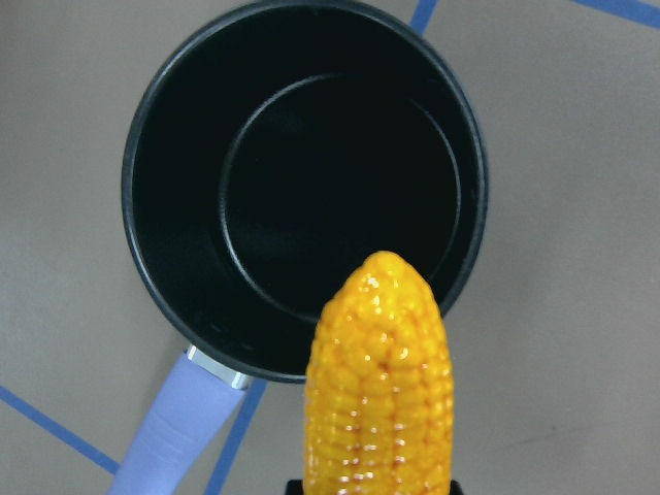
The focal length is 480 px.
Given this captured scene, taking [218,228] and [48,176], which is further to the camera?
[48,176]

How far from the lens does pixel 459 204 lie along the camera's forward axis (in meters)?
0.27

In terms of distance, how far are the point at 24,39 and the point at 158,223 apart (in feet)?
0.70

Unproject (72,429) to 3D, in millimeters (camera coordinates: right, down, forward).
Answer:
(-193, 138, 355)

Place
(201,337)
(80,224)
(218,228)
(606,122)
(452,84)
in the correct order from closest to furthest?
(452,84), (201,337), (606,122), (218,228), (80,224)

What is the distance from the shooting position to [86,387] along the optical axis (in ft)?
1.15

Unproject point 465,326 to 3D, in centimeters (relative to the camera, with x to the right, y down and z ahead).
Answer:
(7.9, 4.7, 27.8)

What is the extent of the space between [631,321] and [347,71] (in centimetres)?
20.8

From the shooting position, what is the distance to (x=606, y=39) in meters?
0.25

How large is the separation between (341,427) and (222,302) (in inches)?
6.27

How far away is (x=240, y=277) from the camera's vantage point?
0.30m

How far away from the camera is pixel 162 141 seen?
0.815 ft

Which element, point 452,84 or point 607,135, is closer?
point 452,84

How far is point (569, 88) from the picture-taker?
0.26 meters

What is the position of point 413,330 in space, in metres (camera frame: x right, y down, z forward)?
(0.022, 0.022, 0.125)

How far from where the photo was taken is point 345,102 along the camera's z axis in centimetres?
28.4

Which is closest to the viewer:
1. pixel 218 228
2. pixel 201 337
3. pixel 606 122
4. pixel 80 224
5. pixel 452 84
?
pixel 452 84

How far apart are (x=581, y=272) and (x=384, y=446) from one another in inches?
7.51

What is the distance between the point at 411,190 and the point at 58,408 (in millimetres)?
307

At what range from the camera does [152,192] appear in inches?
9.83

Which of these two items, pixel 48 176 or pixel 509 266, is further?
pixel 48 176

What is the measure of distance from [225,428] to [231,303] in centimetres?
10.4

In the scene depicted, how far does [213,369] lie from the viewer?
0.23 metres
